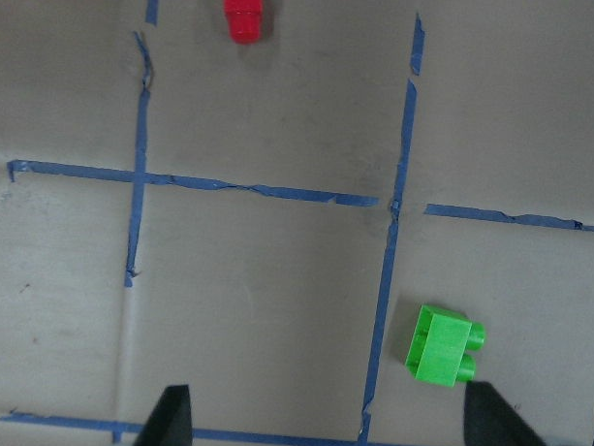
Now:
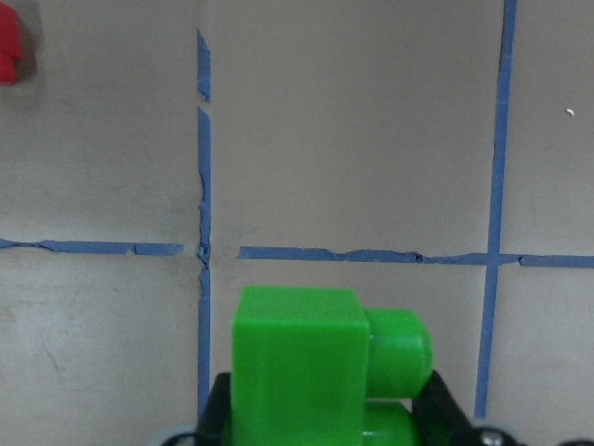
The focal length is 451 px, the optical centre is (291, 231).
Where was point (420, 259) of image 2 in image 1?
[578, 226]
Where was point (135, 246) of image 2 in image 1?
[336, 196]
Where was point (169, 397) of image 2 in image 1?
[348, 332]
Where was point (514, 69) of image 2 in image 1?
out of view
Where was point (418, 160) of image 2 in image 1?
[586, 141]
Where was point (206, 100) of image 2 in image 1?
[416, 73]
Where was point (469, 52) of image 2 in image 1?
out of view
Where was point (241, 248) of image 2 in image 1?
[428, 205]
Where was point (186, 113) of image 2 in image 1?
[397, 84]
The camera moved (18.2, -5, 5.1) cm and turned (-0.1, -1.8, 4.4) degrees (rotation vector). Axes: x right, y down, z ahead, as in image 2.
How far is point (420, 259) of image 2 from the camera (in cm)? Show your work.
Match in image 1: (578, 226)
Lens distortion: small
With the camera's turn undone = (578, 226) rotated by (0.1, 1.8, -4.4) degrees = (597, 202)
Shift in x = 597 - 420 = 177 px
Pixels from centre = 597 - 291 = 306 px
Depth = (focal length × move right - pixels from centre × move ahead) / shift = (451 × 18.2 - 306 × 5.1) / 177 = (8208.2 - 1560.6) / 177 = 6647.6 / 177 = 37.6 cm
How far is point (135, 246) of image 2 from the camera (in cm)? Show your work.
Match in image 1: (336, 196)
Lens distortion: small
With the camera's turn undone = (336, 196) rotated by (0.1, 1.8, -4.4) degrees = (347, 191)
Shift in x = 347 - 135 = 212 px
Pixels from centre = 347 - 291 = 56 px
Depth = (focal length × move right - pixels from centre × move ahead) / shift = (451 × 18.2 - 56 × 5.1) / 212 = (8208.2 - 285.6) / 212 = 7922.6 / 212 = 37.4 cm
